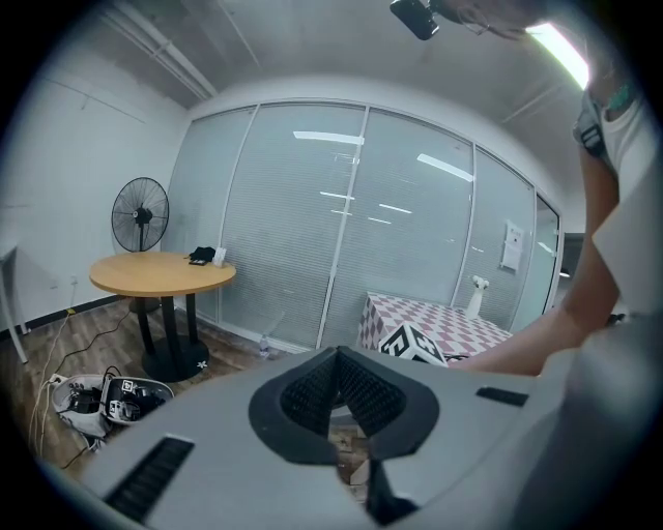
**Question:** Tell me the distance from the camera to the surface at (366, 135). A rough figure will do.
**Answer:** ~1060mm

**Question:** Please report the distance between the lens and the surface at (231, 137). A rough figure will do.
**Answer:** ~1127mm

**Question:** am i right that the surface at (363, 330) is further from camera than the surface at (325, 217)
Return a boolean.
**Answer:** false

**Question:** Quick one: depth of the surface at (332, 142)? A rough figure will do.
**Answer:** ~1088mm

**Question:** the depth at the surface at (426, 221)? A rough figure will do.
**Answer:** ~1113mm

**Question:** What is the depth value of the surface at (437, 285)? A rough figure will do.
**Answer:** ~1165mm

